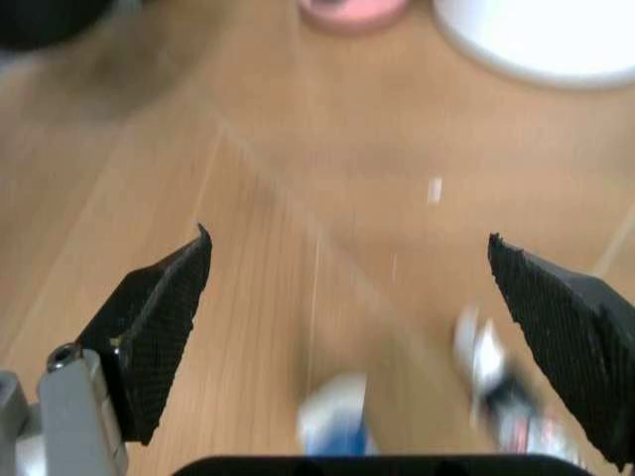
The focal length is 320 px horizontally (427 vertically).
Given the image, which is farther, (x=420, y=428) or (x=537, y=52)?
(x=537, y=52)

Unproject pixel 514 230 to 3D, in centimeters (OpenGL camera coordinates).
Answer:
(16.8, 0.6, -26.5)

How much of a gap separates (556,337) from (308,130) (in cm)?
29.4

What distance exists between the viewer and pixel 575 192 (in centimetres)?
27.3

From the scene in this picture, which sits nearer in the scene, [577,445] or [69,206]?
[577,445]

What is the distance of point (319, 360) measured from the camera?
23.7 cm

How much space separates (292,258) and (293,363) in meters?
0.070

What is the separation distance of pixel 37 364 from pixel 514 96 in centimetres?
48.5

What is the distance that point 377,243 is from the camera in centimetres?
27.5

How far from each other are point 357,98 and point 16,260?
373mm

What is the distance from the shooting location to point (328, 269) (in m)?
0.270

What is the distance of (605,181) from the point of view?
0.275 metres

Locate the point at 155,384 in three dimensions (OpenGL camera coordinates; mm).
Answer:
(-40, -27, -81)

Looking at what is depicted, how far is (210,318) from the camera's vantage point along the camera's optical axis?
0.858 feet

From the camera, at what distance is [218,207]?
31.3 cm

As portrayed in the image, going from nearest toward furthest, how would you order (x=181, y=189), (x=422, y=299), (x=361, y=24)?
(x=422, y=299) < (x=181, y=189) < (x=361, y=24)

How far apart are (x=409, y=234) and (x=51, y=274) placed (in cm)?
33.4

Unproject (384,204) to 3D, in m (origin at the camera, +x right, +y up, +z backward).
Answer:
(0.064, 0.025, -0.292)

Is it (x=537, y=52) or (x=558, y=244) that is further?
(x=537, y=52)

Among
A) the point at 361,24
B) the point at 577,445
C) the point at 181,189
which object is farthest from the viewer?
the point at 361,24

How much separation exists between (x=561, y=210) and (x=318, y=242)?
8.13 inches

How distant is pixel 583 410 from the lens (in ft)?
0.255

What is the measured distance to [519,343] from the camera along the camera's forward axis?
0.223 meters
